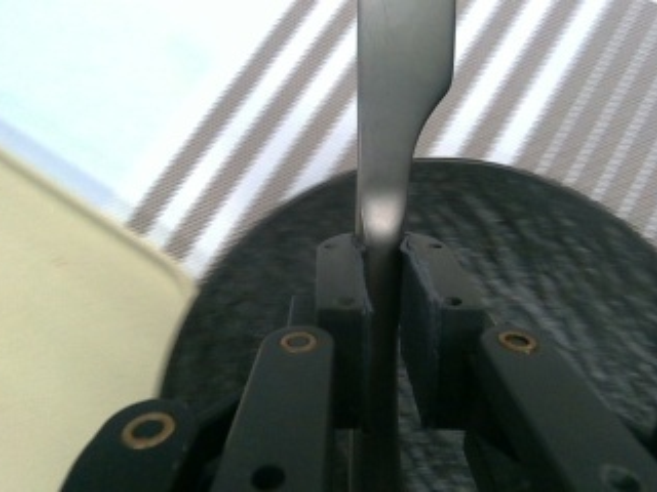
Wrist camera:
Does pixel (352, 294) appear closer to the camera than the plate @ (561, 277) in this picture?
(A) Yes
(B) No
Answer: A
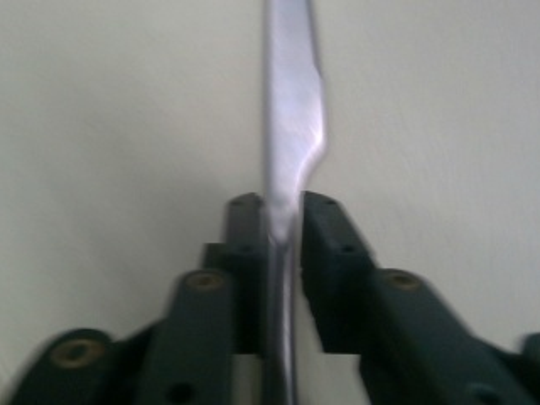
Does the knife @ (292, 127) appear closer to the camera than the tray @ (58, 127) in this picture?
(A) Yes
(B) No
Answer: A
